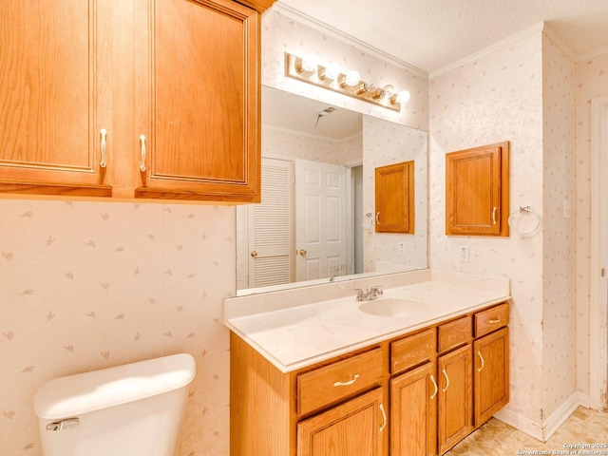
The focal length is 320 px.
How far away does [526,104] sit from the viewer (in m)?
1.89

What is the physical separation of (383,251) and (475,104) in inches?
46.1

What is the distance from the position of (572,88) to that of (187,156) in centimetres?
256

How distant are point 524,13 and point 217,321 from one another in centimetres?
227

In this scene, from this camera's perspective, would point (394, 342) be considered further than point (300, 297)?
No

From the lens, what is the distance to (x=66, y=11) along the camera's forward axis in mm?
856

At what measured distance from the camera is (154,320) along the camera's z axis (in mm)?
1290

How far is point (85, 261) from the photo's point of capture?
1.16 metres

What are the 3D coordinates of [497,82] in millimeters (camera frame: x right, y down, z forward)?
(1239, -934, 2021)

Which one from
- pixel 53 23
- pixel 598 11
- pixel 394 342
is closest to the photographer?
pixel 53 23

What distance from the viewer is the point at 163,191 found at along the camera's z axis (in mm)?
987

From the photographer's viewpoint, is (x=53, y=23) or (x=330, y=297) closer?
(x=53, y=23)

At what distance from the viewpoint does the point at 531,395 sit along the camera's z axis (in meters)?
1.91

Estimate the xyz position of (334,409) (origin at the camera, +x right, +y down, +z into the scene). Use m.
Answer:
(0.11, 0.66, 1.15)

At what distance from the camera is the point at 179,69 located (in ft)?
3.30

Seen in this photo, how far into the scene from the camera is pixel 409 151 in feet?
7.54

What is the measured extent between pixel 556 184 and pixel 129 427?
2501 millimetres

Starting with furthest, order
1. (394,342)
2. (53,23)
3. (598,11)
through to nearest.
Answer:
(598,11)
(394,342)
(53,23)

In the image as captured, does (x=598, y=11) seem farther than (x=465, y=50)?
No

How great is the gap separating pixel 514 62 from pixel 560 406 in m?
2.21

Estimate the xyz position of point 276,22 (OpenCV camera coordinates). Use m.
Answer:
(-0.14, -1.05, 1.61)

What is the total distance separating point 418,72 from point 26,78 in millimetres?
2277

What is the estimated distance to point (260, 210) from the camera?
1606 millimetres
